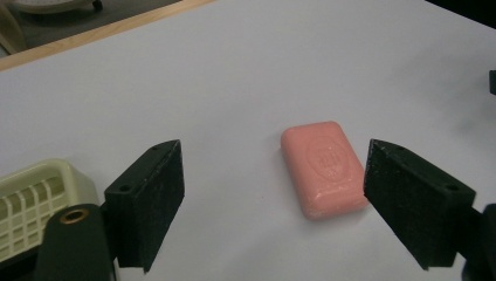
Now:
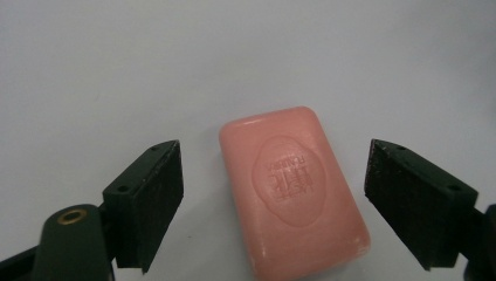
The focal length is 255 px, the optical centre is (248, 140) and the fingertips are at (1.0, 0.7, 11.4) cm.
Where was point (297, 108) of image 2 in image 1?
[329, 121]
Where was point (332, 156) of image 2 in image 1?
[352, 148]
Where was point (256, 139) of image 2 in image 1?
[307, 137]
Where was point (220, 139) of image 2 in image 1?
[282, 139]
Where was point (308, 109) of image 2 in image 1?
[336, 123]
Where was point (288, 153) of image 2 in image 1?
[326, 145]
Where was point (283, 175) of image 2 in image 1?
[324, 156]
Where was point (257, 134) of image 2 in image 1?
[307, 134]
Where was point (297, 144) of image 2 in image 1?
[331, 141]
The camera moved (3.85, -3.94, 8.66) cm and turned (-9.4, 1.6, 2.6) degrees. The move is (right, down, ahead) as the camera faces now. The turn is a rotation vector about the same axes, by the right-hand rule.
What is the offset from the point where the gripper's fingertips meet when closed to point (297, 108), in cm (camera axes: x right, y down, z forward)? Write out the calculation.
Match in image 1: (329, 121)
Lens distortion: small
With the camera's turn undone = (329, 121) rotated by (9.4, -1.6, -2.6) degrees = (321, 75)
Shift in y = 75 − 108 = -33 px
Pixels from centre = 75 − 140 = -65 px
Depth = (focal length × move down − pixels from centre × move ahead) ÷ shift = (255 × (-3.94) − (-65) × 8.66) ÷ (-33) = (-1004.7 − (-562.9)) ÷ (-33) = -441.8 ÷ (-33) = 13.4 cm
Right of the camera = (x − centre x) × depth ÷ focal length = (297 − 248) × 13.4 ÷ 255 = 2.6 cm
Down from the camera = (y − centre y) × depth ÷ focal length = (108 − 140) × 13.4 ÷ 255 = -1.7 cm
Offset = (right, down, depth) − fingertips = (2.6, -1.7, 13.4) − (1.0, 0.7, 11.4) = (1.6, -2.4, 2.0) cm
If I closed now, would that point be between the fingertips? no
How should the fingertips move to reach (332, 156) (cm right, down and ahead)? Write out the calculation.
Match in image 1: (352, 148)
Lens distortion: small
With the camera's turn undone = (352, 148) rotated by (9.4, -1.6, -2.6) degrees = (344, 102)
Shift in y = 102 − 156 = -54 px
Pixels from centre = 102 − 140 = -38 px
Depth = (focal length × move down − pixels from centre × move ahead) ÷ shift = (255 × (-3.94) − (-38) × 8.66) ÷ (-54) = (-1004.7 − (-329.08)) ÷ (-54) = -675.62 ÷ (-54) = 12.5 cm
Right of the camera = (x − centre x) × depth ÷ focal length = (332 − 248) × 12.5 ÷ 255 = 4.1 cm
Down from the camera = (y − centre y) × depth ÷ focal length = (156 − 140) × 12.5 ÷ 255 = 0.8 cm
Offset = (right, down, depth) − fingertips = (4.1, 0.8, 12.5) − (1.0, 0.7, 11.4) = (3.1, 0.1, 1.1) cm
If I closed now, would that point be between the fingertips? maybe
